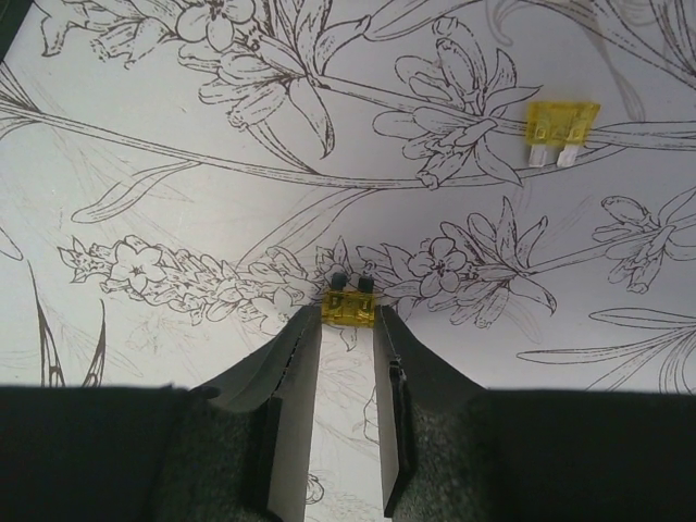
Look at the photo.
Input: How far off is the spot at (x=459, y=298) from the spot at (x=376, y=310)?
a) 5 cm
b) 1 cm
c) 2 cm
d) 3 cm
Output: d)
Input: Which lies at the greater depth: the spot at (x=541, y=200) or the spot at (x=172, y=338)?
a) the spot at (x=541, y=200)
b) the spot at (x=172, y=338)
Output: b)
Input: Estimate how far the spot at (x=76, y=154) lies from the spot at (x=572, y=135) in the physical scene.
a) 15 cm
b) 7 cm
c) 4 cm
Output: a)
